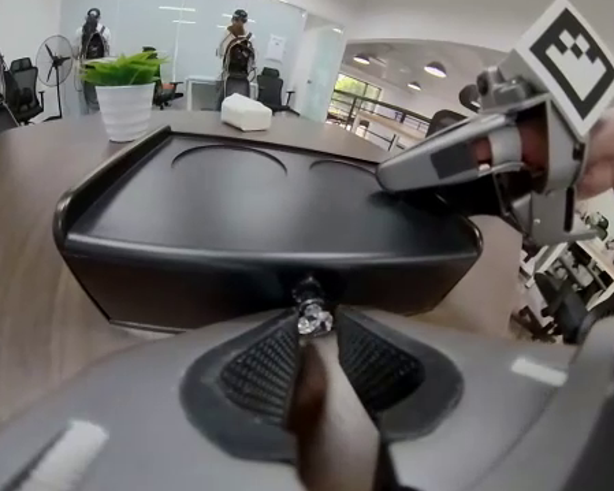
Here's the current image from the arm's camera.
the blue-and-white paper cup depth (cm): not in the image
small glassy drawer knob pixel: (x=311, y=311)
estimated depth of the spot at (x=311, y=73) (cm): 338.4
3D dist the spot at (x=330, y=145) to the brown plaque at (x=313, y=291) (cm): no brown plaque in this image
